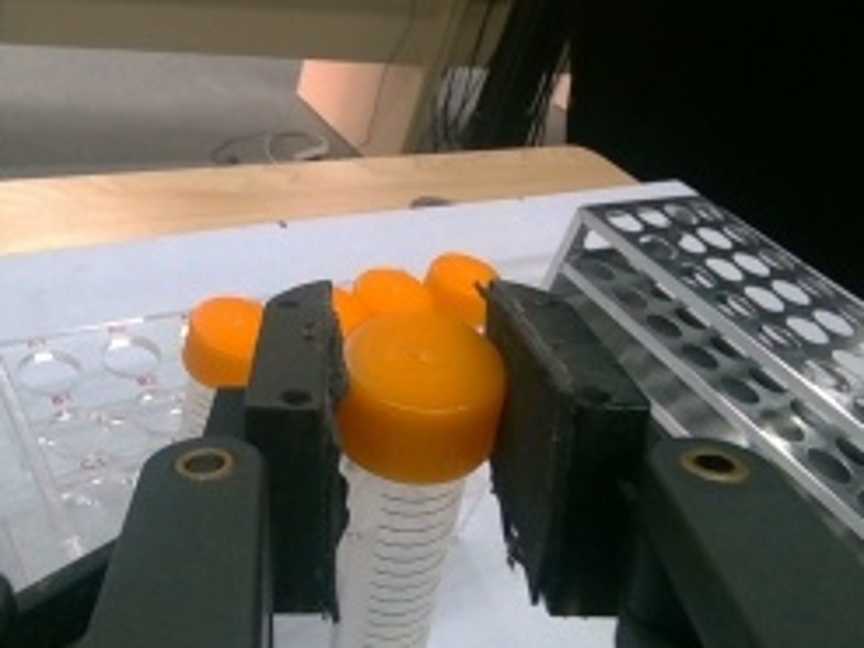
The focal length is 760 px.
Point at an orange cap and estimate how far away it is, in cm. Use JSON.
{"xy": [225, 316], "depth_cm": 16.6}
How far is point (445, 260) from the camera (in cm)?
20.9
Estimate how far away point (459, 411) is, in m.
0.09
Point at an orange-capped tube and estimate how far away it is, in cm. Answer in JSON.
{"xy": [386, 288], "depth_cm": 19.2}
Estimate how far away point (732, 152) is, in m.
1.22
